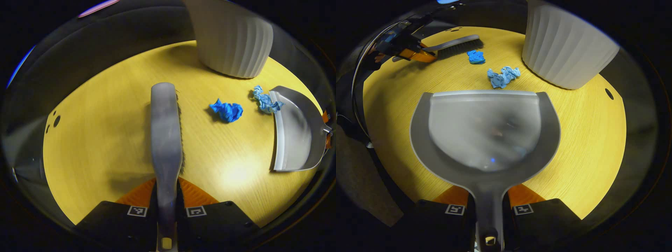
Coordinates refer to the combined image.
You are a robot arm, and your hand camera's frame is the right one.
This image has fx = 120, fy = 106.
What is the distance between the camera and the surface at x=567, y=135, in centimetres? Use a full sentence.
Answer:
The range from the camera to the surface at x=567, y=135 is 19.6 cm.
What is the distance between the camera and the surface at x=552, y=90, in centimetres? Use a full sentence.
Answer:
The range from the camera to the surface at x=552, y=90 is 22.8 cm.
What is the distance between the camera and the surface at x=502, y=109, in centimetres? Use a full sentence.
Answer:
The range from the camera to the surface at x=502, y=109 is 17.2 cm.
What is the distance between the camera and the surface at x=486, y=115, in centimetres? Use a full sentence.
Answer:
The range from the camera to the surface at x=486, y=115 is 16.7 cm.
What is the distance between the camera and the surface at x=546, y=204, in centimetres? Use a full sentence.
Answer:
The range from the camera to the surface at x=546, y=204 is 6.5 cm.
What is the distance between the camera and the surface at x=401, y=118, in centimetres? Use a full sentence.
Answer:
The range from the camera to the surface at x=401, y=118 is 16.8 cm.
